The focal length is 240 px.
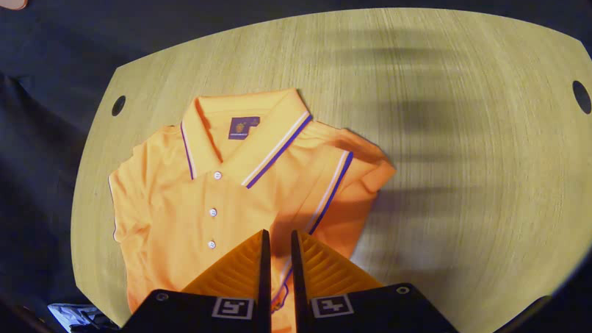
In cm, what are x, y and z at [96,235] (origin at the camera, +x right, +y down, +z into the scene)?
(-37.5, 17.4, 31.9)

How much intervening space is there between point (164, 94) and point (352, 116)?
0.995 ft

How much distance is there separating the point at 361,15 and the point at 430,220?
28.4cm

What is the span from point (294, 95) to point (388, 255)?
0.20 meters

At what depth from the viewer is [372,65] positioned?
0.23 meters

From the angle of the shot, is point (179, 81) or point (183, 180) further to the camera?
point (179, 81)

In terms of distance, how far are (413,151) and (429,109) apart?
51 millimetres

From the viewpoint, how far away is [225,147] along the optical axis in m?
0.27

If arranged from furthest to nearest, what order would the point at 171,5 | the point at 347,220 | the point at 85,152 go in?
the point at 85,152 → the point at 171,5 → the point at 347,220

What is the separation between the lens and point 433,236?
0.17 m

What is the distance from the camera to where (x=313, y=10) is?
258mm

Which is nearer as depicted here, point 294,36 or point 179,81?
point 294,36

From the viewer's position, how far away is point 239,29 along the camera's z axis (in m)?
0.31

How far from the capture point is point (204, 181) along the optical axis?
10.28 inches

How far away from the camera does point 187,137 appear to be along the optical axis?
0.916 ft

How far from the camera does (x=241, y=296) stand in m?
0.08

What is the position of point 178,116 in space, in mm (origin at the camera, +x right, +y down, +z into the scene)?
(-170, -79, 305)

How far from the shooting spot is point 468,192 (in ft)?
0.55

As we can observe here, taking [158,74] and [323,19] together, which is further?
[158,74]

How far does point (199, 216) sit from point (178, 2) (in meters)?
0.33

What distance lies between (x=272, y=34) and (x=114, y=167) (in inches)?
14.68

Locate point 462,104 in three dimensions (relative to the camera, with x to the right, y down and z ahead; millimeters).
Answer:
(167, -61, 185)

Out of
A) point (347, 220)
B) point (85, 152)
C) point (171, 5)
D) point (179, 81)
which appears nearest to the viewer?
point (347, 220)
